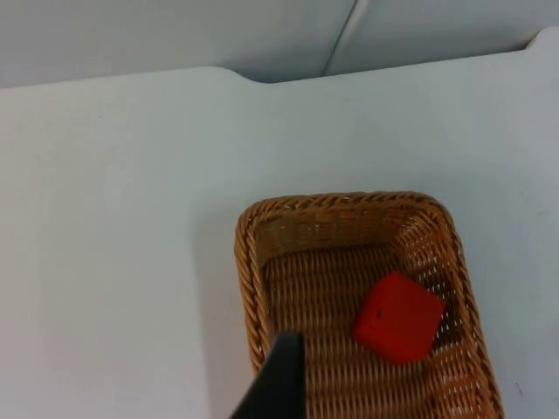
Q: Report the depth value at the cube. Tell me briefly.
A: 403 mm.
Q: Not the length, the width: how wide is the cube? Tell me briefly.
A: Somewhere near 59 mm.
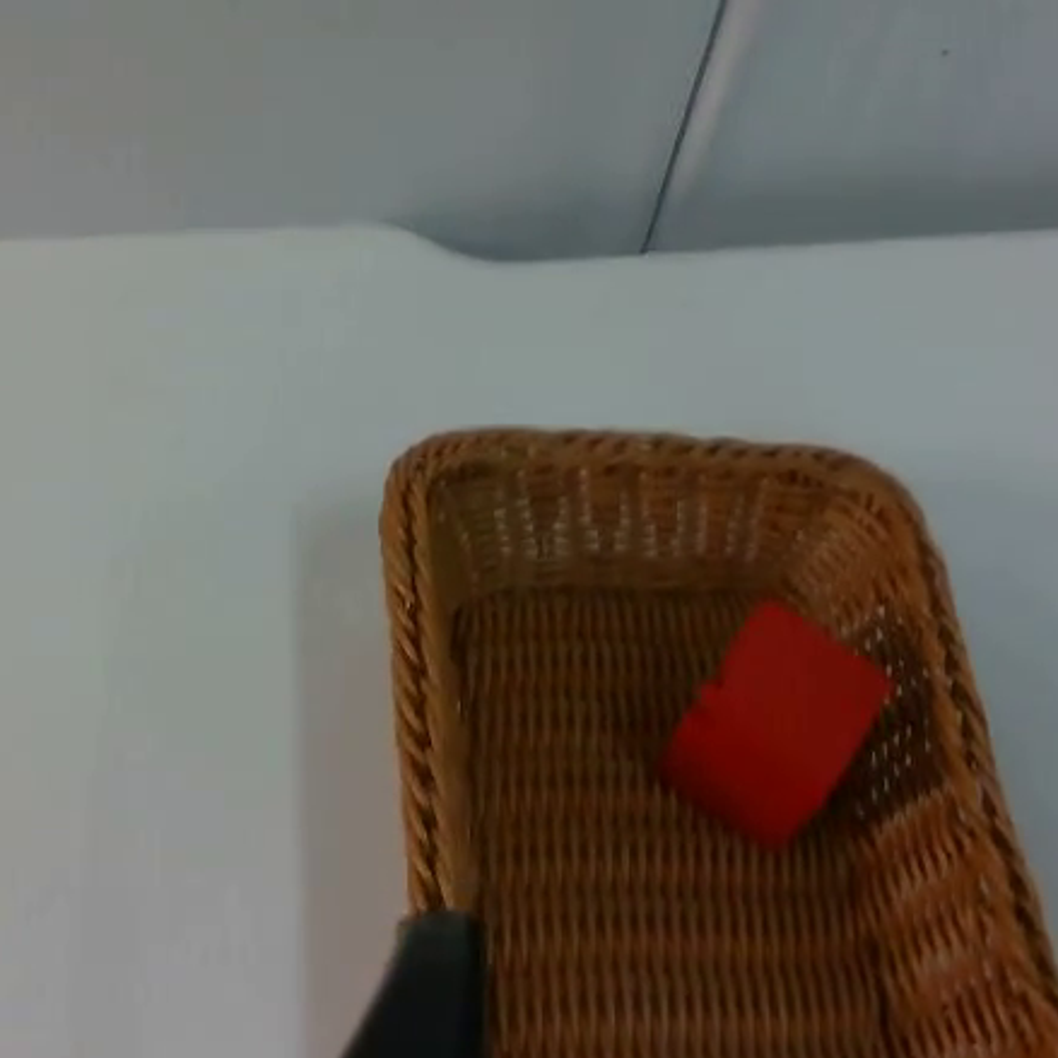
Q: Report the depth value at the cube. Tell me briefly.
A: 448 mm.
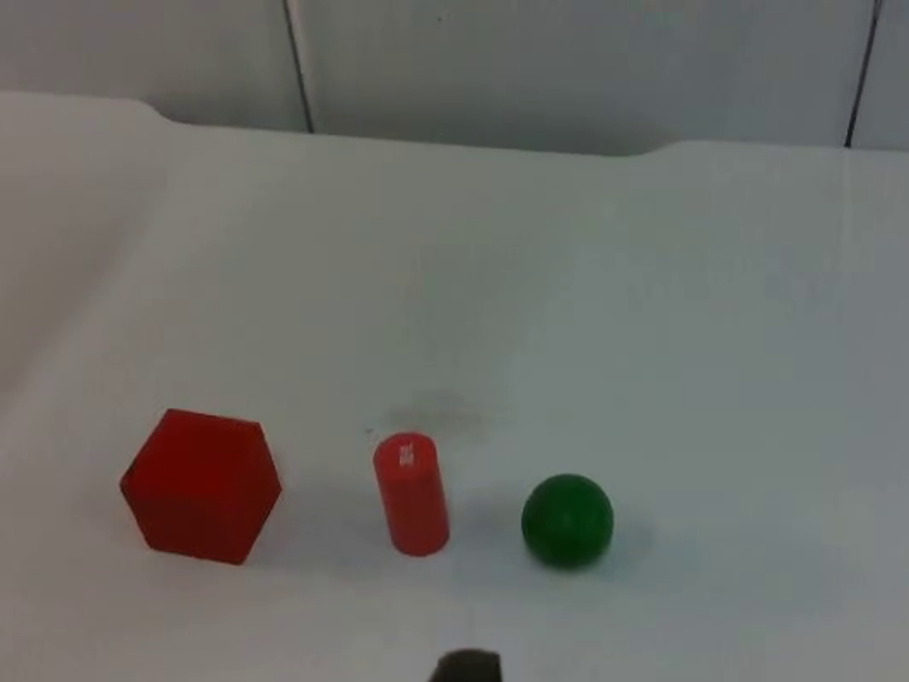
Q: Report the depth value at the cylinder. Tell me briefly.
A: 469 mm.
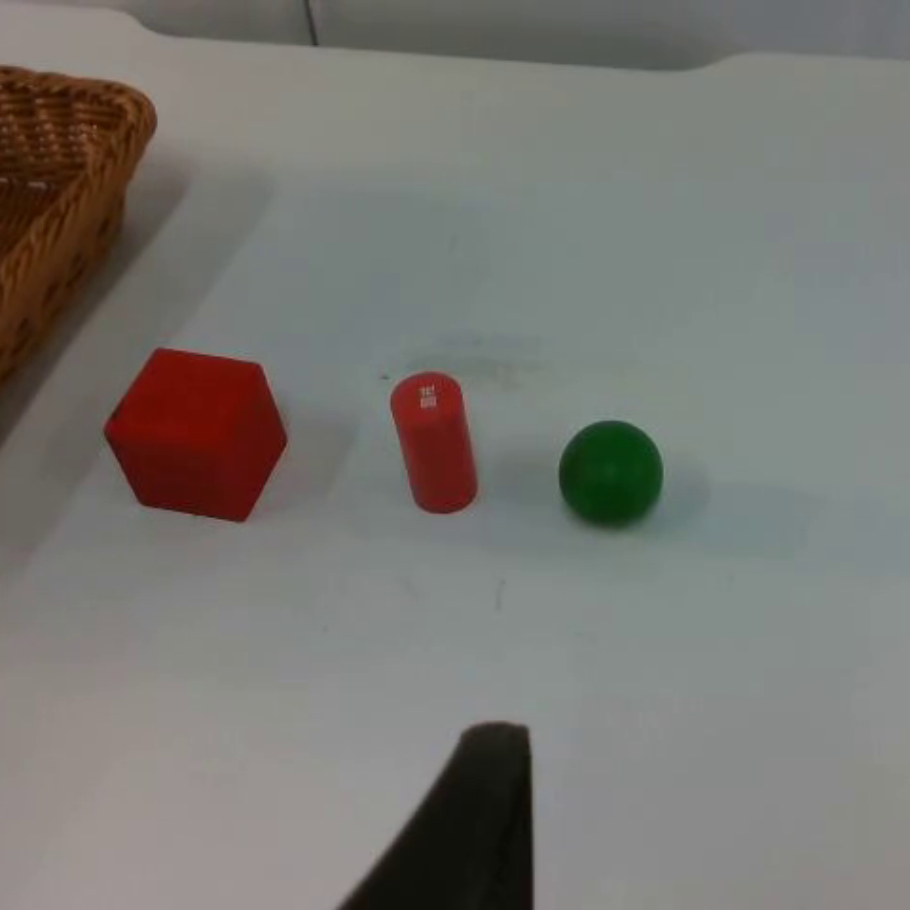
Q: Report the depth value at the cube. Tell me briefly.
A: 459 mm.
